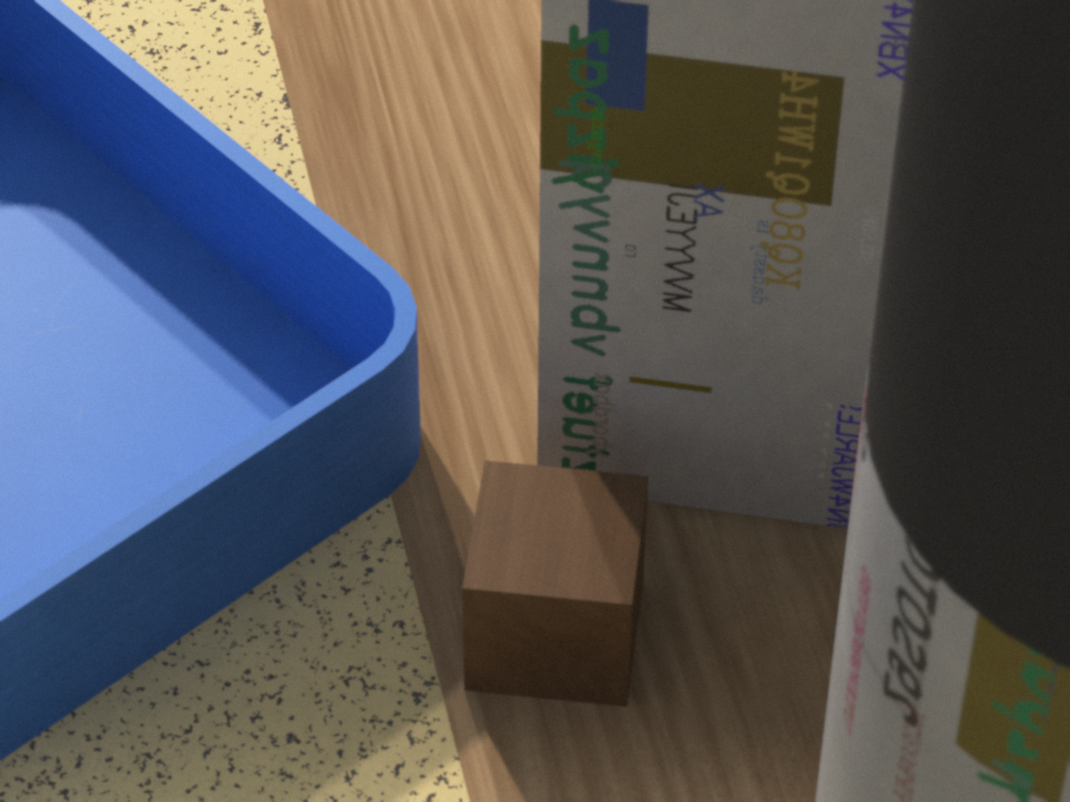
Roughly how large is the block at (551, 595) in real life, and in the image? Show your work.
True span ≈ 4.0 cm
Endpoints: (541, 698), (564, 468)
Span in pixels = √((564 − 541)² + (698 − 468)²) = 231 px
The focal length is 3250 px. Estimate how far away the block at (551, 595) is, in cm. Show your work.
Depth = focal length × true span ÷ span in pixels = 3250 × 4.0 ÷ 231 = 56.3 cm
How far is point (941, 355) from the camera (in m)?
0.365
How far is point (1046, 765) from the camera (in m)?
0.392
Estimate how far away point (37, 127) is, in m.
0.658
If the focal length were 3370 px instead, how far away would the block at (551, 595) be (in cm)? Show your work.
Depth = focal length × true span ÷ span in pixels = 3370 × 4.0 ÷ 231 = 58.4 cm
